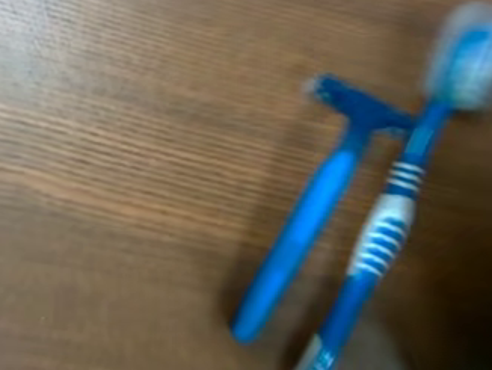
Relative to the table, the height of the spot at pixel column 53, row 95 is 0 millimetres.
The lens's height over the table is 193 millimetres.
